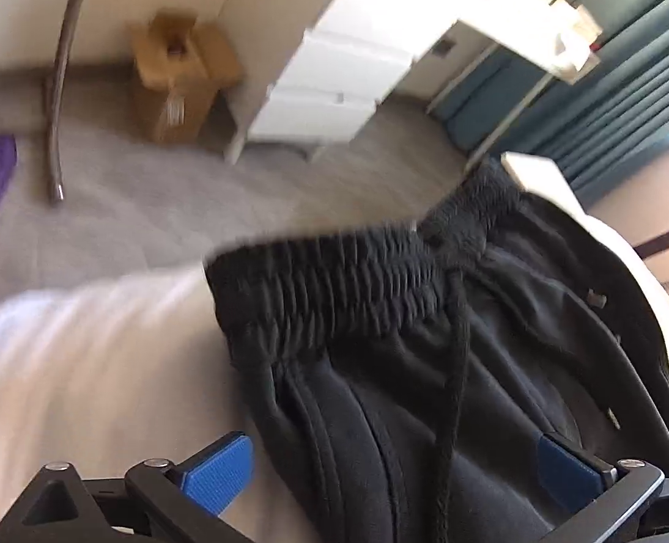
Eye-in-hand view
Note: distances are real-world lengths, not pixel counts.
Question: If I drew a straight line from the point at x=164, y=363 to the point at x=252, y=169, how long would it be? No need to be exact.
Answer: 1094 millimetres

Question: If I drew a straight line from the point at x=573, y=389 to the point at x=482, y=192, how long would it be? No need to be exact.
Answer: 179 millimetres

Question: If I drew a straight line from the point at x=653, y=171 to the point at x=586, y=251, how long would it be? No need to be exact.
Answer: 1502 millimetres

Question: Which of the point at x=573, y=389 and the point at x=328, y=96 is at the front, depth-wise?
Answer: the point at x=573, y=389

Question: What's the depth of the point at x=653, y=171 in this frame? No need to be exact.
Answer: 1454 millimetres

Question: Tell me the distance from the camera to the point at x=252, y=169. No need to be exact.
Answer: 1252 millimetres

Question: Estimate the distance from the camera to the point at x=482, y=192. No need to be exact.
Answer: 368 millimetres

